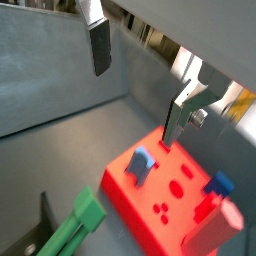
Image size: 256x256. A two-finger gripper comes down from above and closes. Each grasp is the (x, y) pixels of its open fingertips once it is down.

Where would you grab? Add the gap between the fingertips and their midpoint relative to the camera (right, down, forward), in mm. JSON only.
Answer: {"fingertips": [[125, 152], [151, 188]], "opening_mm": 76, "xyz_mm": [27, 63, 316]}

